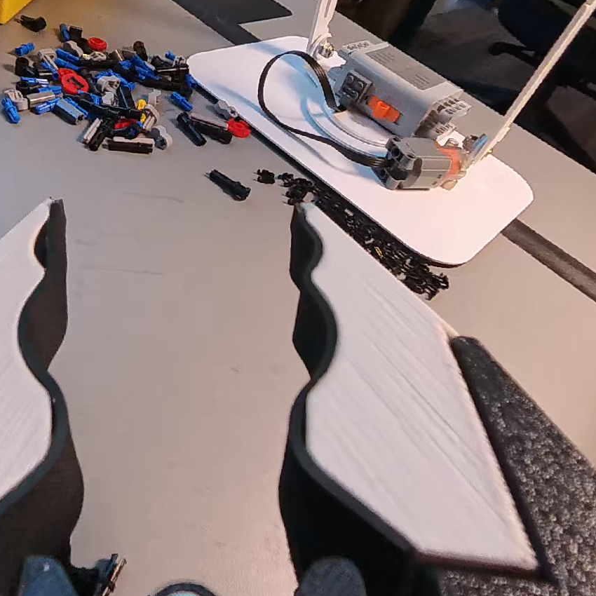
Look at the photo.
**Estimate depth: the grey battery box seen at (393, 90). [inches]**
14.8 in, roughly.

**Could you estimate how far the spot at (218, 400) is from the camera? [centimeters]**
The spot at (218, 400) sits about 21.6 cm away.

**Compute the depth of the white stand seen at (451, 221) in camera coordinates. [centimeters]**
It's roughly 36.6 cm from the lens.

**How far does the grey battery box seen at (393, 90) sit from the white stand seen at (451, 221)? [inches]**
Roughly 3.7 in in a straight line.

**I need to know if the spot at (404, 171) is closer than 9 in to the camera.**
no

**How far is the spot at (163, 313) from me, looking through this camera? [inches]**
Looks like 9.1 in.

